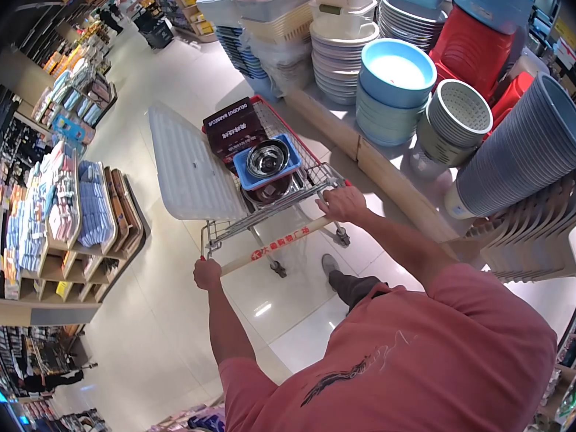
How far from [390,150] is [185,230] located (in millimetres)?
1662

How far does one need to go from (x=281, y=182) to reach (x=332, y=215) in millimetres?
583

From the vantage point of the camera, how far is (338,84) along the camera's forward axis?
3.655 ft

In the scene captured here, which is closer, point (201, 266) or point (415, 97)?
point (201, 266)

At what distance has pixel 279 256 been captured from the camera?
154.1 centimetres

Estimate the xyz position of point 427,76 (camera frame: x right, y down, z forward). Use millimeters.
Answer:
(604, -609, 700)

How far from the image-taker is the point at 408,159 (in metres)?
1.087

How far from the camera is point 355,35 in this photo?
2.401 feet

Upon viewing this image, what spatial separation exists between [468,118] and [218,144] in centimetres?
113.0

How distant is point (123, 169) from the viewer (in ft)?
7.511

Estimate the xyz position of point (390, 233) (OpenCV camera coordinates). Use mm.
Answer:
(208, 35, 423)

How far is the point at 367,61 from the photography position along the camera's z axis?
731mm

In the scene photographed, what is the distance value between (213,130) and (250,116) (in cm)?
17.5

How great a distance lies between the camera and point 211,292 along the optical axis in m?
0.535

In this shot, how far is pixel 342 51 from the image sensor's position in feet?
2.758

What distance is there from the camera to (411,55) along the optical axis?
665 millimetres

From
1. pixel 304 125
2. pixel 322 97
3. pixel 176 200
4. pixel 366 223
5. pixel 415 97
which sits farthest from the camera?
pixel 304 125

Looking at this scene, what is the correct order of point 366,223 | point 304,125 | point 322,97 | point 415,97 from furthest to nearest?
point 304,125, point 322,97, point 415,97, point 366,223

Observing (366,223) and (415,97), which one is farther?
(415,97)

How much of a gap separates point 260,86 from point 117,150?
7.159ft

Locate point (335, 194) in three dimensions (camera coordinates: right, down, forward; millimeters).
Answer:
(120, -54, 566)

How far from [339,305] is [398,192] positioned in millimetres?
790

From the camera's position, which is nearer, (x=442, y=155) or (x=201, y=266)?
(x=201, y=266)
